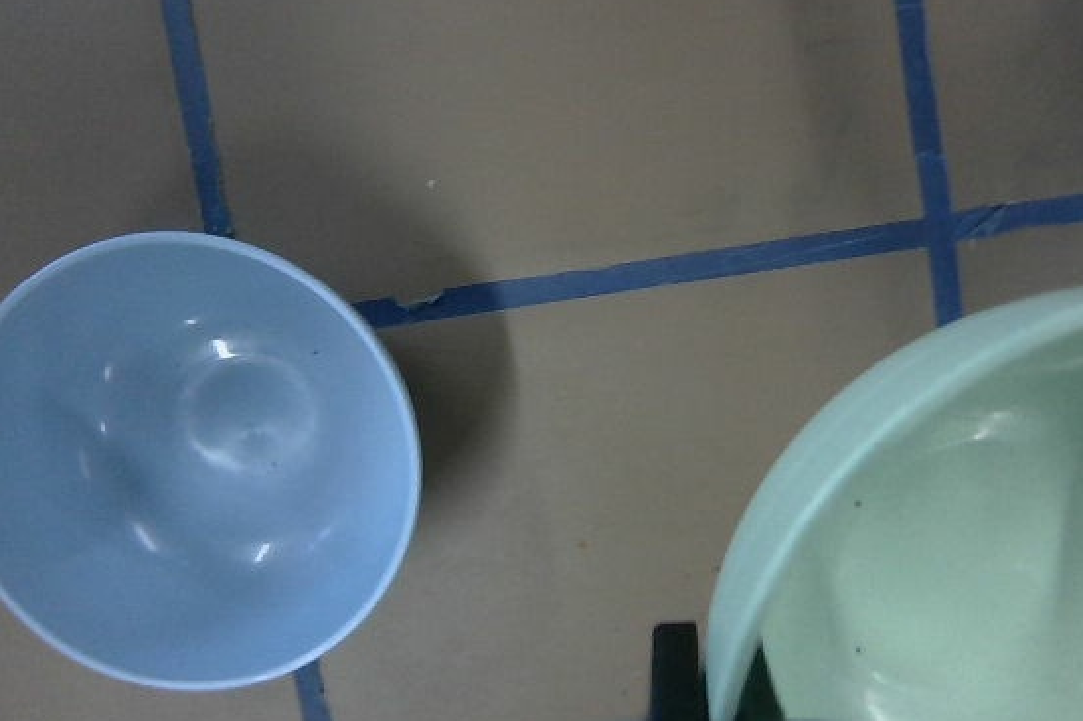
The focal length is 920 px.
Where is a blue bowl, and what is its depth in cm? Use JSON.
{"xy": [210, 441], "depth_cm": 32.1}
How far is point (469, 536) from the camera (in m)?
0.330
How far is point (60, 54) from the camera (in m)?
0.305
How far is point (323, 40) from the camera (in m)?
0.308
